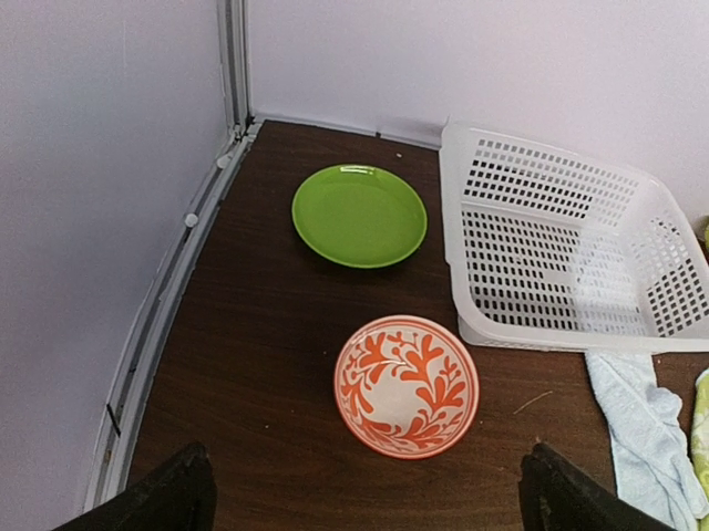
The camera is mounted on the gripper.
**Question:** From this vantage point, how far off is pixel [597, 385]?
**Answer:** It's roughly 344 mm from the lens.

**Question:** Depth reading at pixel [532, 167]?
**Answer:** The camera is 415 mm from pixel [532, 167].

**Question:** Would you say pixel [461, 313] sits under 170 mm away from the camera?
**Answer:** No.

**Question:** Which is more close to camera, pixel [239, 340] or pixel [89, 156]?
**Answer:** Pixel [89, 156], I think.

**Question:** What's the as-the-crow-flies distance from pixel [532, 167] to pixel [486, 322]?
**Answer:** Straight line: 258 mm.

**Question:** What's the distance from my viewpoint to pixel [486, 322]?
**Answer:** I'd say 258 mm.

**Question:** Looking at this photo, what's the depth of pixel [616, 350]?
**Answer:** That's 260 mm.

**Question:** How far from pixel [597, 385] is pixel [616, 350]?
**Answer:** Roughly 111 mm.

